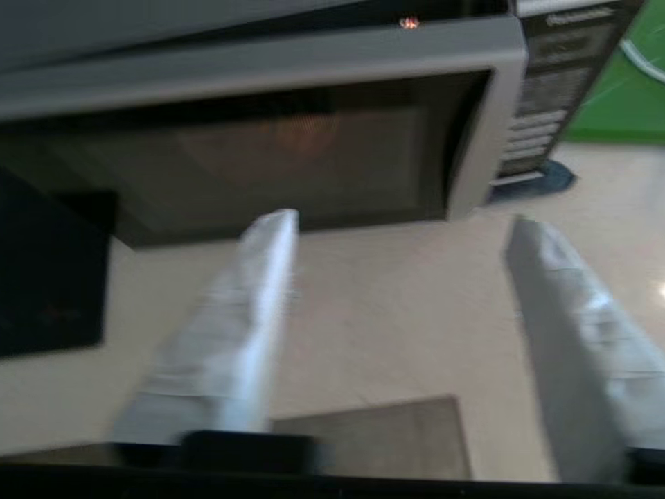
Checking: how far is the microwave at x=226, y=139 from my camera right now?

~34.6 cm

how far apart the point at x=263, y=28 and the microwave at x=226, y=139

~8.8 cm

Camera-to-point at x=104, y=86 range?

~29.2 cm

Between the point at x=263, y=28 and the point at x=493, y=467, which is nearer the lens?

the point at x=263, y=28

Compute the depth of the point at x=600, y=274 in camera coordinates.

~49.2 cm

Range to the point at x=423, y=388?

~47.2 cm

